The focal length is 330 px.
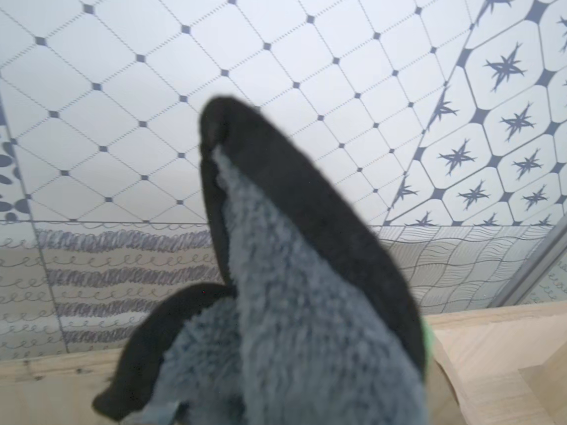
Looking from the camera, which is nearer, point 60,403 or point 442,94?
point 60,403

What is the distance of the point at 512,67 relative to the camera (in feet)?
1.187

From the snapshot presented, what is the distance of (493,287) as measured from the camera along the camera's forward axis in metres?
0.669

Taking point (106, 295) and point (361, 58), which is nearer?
point (361, 58)

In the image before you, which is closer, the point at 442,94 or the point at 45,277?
the point at 442,94

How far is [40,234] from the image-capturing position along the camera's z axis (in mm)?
376

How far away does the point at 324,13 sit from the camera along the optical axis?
294mm

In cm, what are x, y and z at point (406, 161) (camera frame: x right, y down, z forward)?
(15.8, -6.2, 41.4)

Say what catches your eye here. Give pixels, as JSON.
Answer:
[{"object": "grey cloth", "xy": [304, 329]}]

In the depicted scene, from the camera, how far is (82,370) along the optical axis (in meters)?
0.168

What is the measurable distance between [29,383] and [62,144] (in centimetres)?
22.3

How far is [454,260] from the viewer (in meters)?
0.573

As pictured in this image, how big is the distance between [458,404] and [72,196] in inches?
14.75

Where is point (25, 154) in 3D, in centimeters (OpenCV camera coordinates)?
(-23.0, -4.9, 32.2)

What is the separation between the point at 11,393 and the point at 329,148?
0.314 m

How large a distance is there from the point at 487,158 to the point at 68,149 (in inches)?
19.44

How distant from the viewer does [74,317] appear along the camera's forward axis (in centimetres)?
46.0

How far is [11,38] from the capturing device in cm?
26.8
